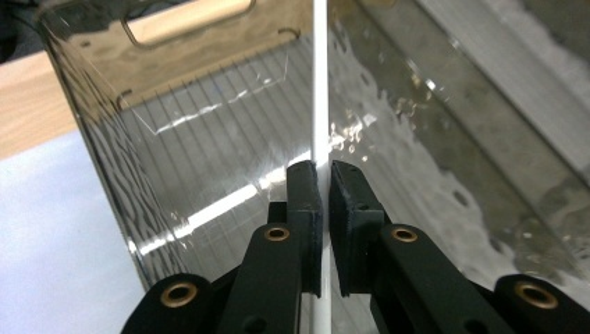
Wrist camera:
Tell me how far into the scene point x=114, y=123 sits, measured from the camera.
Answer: 18.1 cm.
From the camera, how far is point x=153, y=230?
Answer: 14.8 cm.
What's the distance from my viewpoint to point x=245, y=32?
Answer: 22.5 cm.
